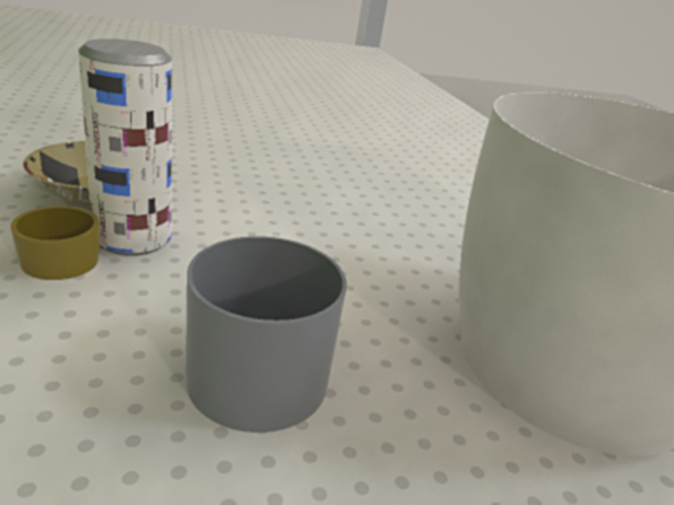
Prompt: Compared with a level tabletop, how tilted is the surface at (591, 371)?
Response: 79°

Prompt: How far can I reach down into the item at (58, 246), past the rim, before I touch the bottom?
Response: 2.5 cm

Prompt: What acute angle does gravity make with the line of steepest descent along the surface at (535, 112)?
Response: 1°

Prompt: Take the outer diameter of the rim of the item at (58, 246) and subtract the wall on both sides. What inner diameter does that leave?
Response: 4.4 cm

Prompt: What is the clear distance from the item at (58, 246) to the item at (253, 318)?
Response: 10.4 cm

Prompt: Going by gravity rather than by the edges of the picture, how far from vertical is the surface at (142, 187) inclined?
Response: 0°

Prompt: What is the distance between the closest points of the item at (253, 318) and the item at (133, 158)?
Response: 10.1 cm

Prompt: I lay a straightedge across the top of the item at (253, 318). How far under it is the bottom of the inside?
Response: 5.9 cm

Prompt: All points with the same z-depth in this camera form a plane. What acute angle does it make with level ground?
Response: 61°

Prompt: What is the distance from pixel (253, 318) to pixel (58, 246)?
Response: 16.8 cm

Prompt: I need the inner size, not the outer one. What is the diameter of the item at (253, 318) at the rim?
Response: 7.2 cm

